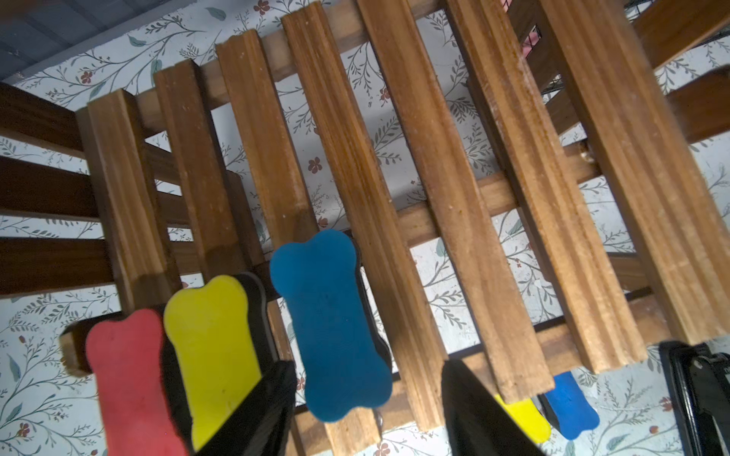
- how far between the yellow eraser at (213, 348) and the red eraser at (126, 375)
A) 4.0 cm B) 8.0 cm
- A
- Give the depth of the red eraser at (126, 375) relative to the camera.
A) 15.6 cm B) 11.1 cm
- B
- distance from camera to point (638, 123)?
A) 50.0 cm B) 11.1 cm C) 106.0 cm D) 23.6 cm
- B
